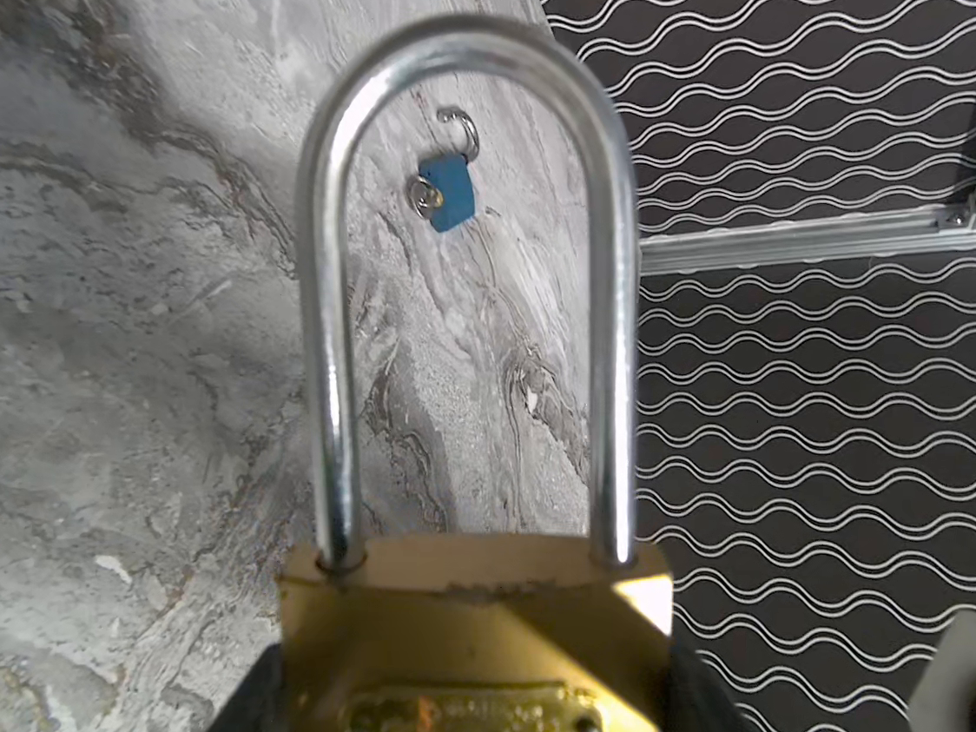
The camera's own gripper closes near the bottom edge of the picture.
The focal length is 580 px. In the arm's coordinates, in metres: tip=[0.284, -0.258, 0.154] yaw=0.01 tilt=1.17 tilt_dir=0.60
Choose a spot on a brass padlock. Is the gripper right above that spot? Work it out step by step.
Brass padlock: pixel (474, 652)
Going straight down, the gripper lands at: (4, 570)
Gap right in the picture: about -0.018 m (measured in the arm's xy plane; from this camera angle, the point appears right of the landing spot)
Gap up in the picture: about 0.013 m (measured in the arm's xy plane; from this camera angle, the point appears below the landing spot)
Picture right, in the arm's axes = (cos(yaw), sin(yaw)) = (cos(0.01), sin(0.01)) = (1.000, 0.010)
Picture up, in the arm's axes = (-sin(yaw), cos(yaw)) = (-0.010, 1.000)
Move = gap right * picture right + gap up * picture up = -0.018 * (1.000, 0.010) + 0.013 * (-0.010, 1.000) = (-0.018, 0.013) m
Goal = tip + move = (0.284, -0.258) + (-0.018, 0.013) = (0.266, -0.245) m
Length of the move = sqrt((-0.018)^2 + 0.013^2) = 0.022 m
Lined up (within 0.02 m)? 0.022 >= 0.02, so no
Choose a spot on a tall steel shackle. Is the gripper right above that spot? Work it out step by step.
Tall steel shackle: pixel (457, 48)
Going straight down, the gripper lands at: (4, 570)
Gap right in the picture: about -0.024 m (measured in the arm's xy plane; from this camera angle, the point appears right of the landing spot)
Gap up in the picture: about 0.085 m
Picture right, in the arm's axes = (cos(yaw), sin(yaw)) = (cos(0.01), sin(0.01)) = (1.000, 0.010)
Picture up, in the arm's axes = (-sin(yaw), cos(yaw)) = (-0.010, 1.000)
Move = gap right * picture right + gap up * picture up = -0.024 * (1.000, 0.010) + 0.085 * (-0.010, 1.000) = (-0.025, 0.085) m
Goal = tip + move = (0.284, -0.258) + (-0.025, 0.085) = (0.259, -0.173) m
Length of the move = sqrt((-0.025)^2 + 0.085^2) = 0.089 m
Lined up (within 0.02 m)? 0.089 >= 0.02, so no
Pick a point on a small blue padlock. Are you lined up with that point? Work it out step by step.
Small blue padlock: pixel (439, 193)
Going straight down, the gripper lands at: (4, 570)
Gap right in the picture: about 0.197 m
Gap up in the picture: about 0.154 m
Picture right, in the arm's axes = (cos(yaw), sin(yaw)) = (cos(0.01), sin(0.01)) = (1.000, 0.010)
Picture up, in the arm's axes = (-sin(yaw), cos(yaw)) = (-0.010, 1.000)
Move = gap right * picture right + gap up * picture up = 0.197 * (1.000, 0.010) + 0.154 * (-0.010, 1.000) = (0.195, 0.156) m
Goal = tip + move = (0.284, -0.258) + (0.195, 0.156) = (0.479, -0.102) m
Length of the move = sqrt(0.195^2 + 0.156^2) = 0.250 m
Lined up (within 0.02 m)? 0.250 >= 0.02, so no
